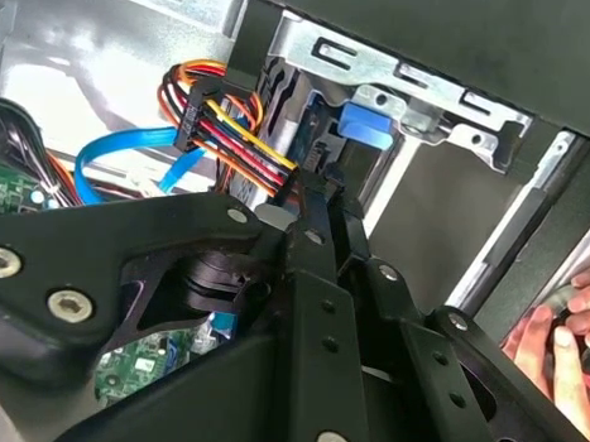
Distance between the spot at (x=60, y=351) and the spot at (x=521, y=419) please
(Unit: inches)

Around 3.3 inches, point to point.

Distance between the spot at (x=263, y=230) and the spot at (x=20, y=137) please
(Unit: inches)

Around 6.6 inches, point to point.

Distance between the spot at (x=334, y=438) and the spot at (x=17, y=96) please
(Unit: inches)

Around 11.8 inches, point to point.

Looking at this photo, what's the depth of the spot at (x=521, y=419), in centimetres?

Around 9.7 centimetres.

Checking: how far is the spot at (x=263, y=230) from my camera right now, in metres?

Close to 0.117 metres.

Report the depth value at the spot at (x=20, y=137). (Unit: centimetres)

22.8 centimetres or so.

